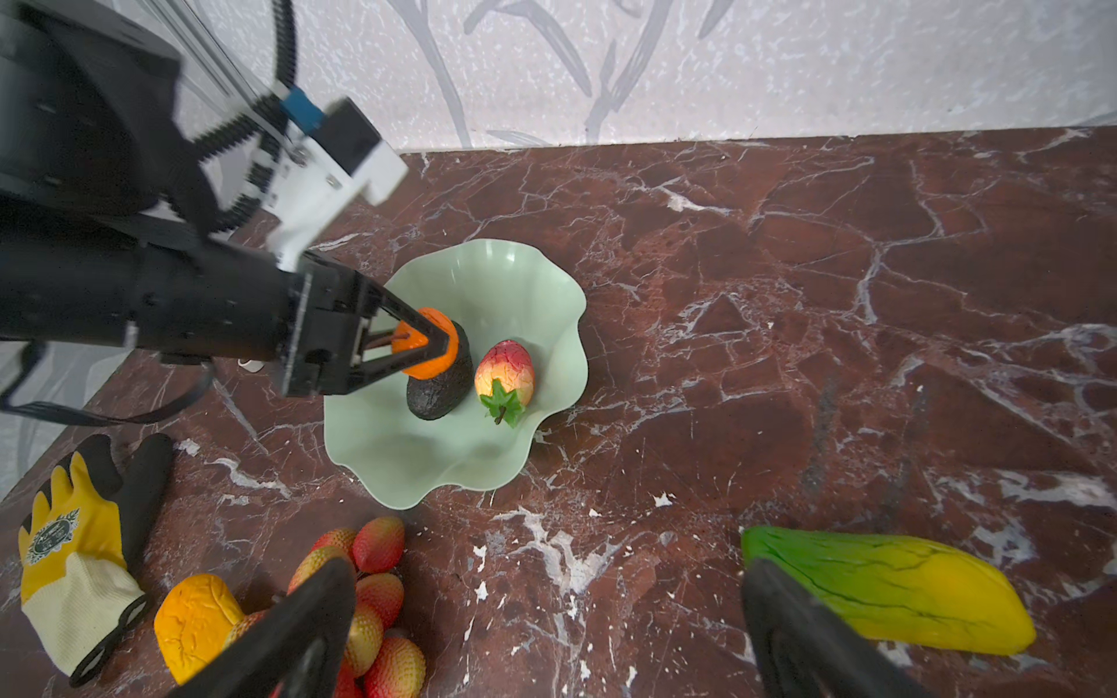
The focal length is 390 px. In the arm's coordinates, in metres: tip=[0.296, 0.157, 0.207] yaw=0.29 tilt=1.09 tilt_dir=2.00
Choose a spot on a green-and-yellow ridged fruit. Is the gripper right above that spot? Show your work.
Green-and-yellow ridged fruit: pixel (888, 586)
Going straight down, the gripper lands at: (618, 615)
Error right in the image ≈ 0.139 m
Error up in the image ≈ 0.008 m
Image right, in the arm's axes = (cos(yaw), sin(yaw)) = (cos(0.29), sin(0.29)) = (0.958, 0.286)
Image up, in the arm's axes = (-sin(yaw), cos(yaw)) = (-0.286, 0.958)
Move = error right * image right + error up * image up = 0.139 * (0.958, 0.286) + 0.008 * (-0.286, 0.958) = (0.131, 0.047) m
Goal = tip + move = (0.296, 0.157) + (0.131, 0.047) = (0.427, 0.204) m
Distance to move = sqrt(0.131^2 + 0.047^2) = 0.139 m
Lined up (within 0.02 m)? 0.139 >= 0.02, so no
